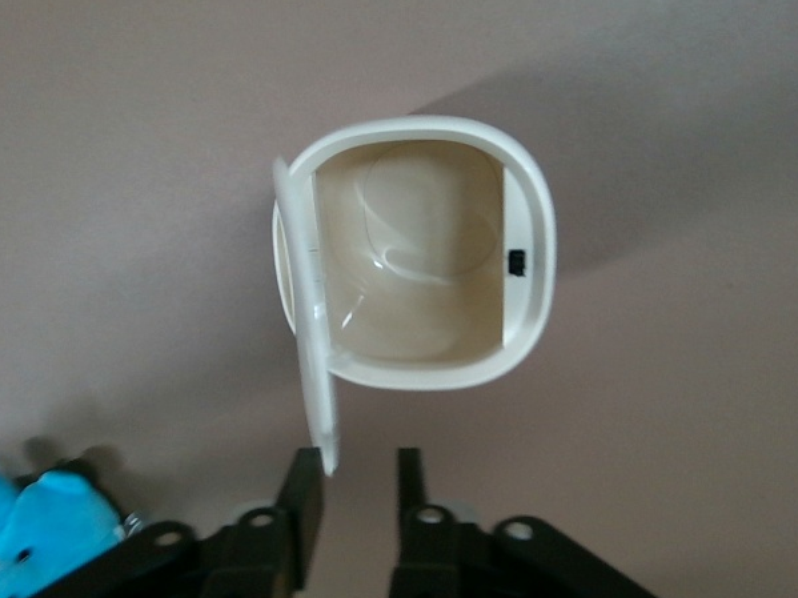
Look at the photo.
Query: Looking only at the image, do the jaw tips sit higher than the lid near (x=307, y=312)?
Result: no
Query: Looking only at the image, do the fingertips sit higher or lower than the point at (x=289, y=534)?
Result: higher
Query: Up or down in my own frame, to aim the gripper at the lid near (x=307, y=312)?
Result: up
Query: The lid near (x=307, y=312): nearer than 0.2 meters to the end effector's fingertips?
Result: yes
